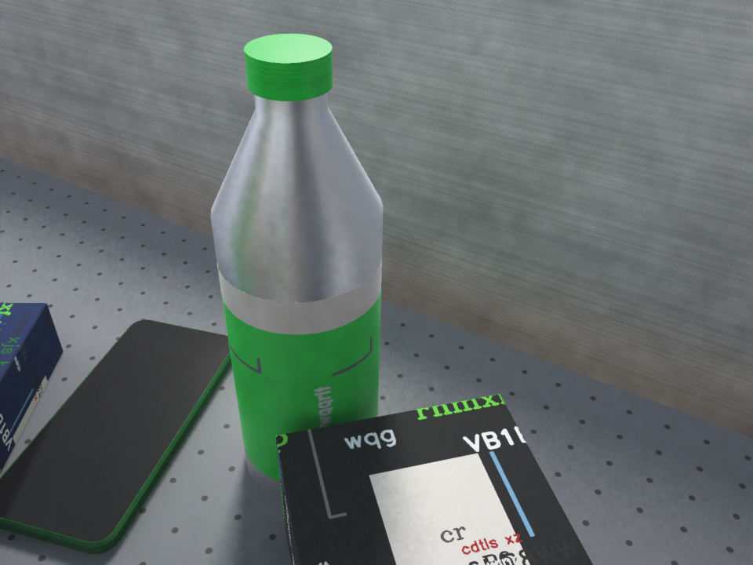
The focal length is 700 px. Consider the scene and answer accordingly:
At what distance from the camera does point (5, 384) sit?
1.161 ft

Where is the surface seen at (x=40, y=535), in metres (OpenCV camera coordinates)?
(-0.152, 0.115, 0.318)

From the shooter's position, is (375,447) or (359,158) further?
(359,158)

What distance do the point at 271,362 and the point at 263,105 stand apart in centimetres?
10.3

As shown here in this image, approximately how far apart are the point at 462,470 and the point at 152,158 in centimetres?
45.7

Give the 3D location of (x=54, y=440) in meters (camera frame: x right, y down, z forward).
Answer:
(-0.164, 0.081, 0.358)

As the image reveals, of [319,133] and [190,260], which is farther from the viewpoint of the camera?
[190,260]

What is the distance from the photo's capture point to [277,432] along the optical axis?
31.1cm

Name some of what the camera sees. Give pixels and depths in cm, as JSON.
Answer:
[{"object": "phone", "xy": [113, 437], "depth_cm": 36.0}]

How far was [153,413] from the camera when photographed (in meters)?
0.374

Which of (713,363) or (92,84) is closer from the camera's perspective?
(713,363)

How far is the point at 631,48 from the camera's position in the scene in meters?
0.371

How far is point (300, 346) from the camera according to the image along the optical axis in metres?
0.277

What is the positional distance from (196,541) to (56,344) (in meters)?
0.160

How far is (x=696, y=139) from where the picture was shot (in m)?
0.378

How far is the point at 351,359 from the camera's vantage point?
292 millimetres

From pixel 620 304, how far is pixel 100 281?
0.349 m

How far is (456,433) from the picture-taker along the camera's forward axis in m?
0.290
